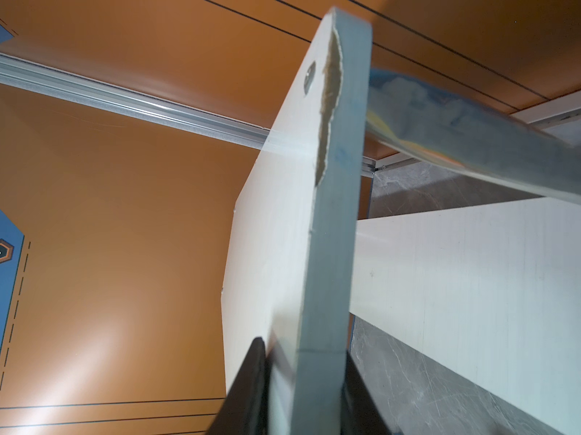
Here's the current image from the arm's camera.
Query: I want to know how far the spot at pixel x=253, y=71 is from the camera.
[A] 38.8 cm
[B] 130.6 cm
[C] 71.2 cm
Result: [A]
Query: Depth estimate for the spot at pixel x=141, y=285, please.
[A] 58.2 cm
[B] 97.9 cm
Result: [A]
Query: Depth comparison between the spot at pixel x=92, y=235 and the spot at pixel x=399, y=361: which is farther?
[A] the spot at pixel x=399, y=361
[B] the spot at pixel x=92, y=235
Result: [B]
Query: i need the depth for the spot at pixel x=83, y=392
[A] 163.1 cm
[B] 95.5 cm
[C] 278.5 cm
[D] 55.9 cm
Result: [D]
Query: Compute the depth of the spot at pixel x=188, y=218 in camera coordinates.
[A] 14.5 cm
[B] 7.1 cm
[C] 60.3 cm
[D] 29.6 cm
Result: [C]
